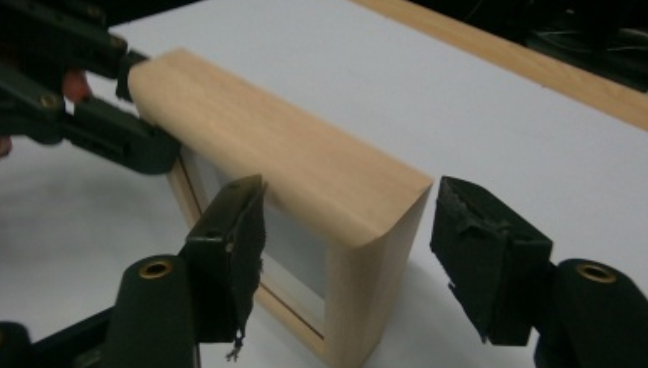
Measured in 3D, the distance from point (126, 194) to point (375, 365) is 0.20 m.
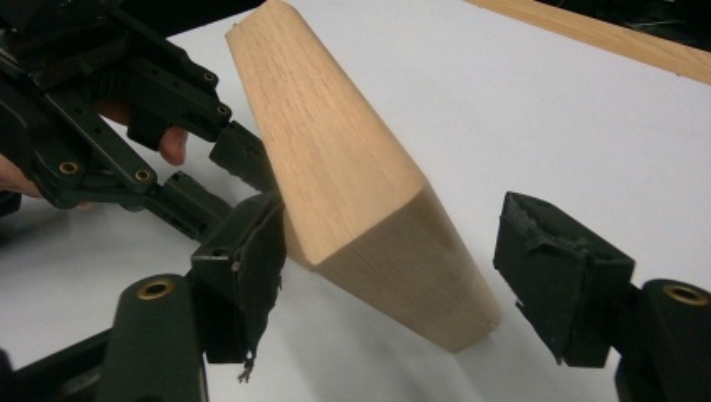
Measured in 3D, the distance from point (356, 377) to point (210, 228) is 0.09 m.
